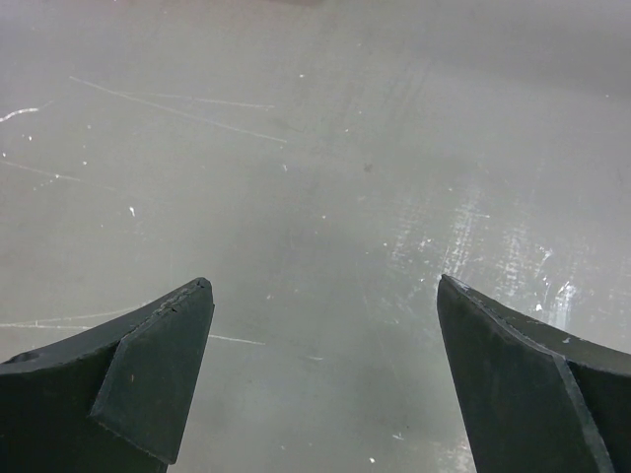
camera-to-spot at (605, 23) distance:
0.23 m
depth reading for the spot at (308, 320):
0.21 m
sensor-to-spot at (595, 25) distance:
0.23 m
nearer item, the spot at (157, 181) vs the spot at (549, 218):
the spot at (549, 218)
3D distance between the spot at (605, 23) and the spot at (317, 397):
0.28 m
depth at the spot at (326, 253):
0.22 m
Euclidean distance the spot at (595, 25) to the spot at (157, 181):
0.29 m
